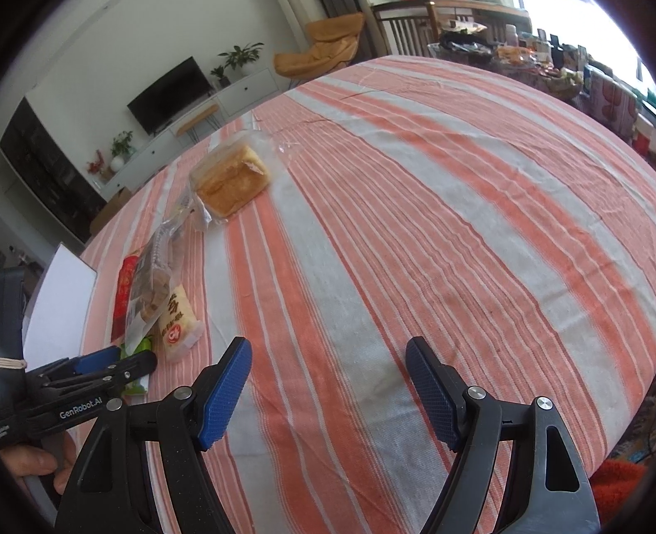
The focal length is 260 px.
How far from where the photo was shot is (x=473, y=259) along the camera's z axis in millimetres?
133

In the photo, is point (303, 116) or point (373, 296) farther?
point (303, 116)

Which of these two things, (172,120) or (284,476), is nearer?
(284,476)

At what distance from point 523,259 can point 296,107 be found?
41.2cm

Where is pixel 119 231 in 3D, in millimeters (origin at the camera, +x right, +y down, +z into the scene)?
(-428, -76, 396)

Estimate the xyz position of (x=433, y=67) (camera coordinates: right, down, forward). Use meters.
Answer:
(0.200, -0.381, 0.349)

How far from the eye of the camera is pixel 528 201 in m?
0.139

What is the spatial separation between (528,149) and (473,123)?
69 mm

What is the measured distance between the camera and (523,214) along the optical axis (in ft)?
0.445

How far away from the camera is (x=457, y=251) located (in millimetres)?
140

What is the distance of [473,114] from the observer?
219 millimetres

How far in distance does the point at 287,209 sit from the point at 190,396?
0.173 meters

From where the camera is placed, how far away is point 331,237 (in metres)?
0.180

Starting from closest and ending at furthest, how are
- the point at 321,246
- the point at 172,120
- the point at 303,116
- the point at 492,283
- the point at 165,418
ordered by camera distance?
1. the point at 165,418
2. the point at 492,283
3. the point at 321,246
4. the point at 303,116
5. the point at 172,120

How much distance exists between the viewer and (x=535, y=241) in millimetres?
123

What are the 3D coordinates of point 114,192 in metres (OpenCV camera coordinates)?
(-2.477, -0.887, 2.135)

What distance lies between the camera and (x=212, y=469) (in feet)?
0.355

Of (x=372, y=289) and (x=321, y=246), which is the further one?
(x=321, y=246)

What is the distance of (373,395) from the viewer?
0.112 meters

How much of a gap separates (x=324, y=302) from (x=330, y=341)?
0.98 inches

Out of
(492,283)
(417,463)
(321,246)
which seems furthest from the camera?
(321,246)

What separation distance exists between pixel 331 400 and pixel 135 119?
10.491ft

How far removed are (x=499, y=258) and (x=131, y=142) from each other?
3.283m
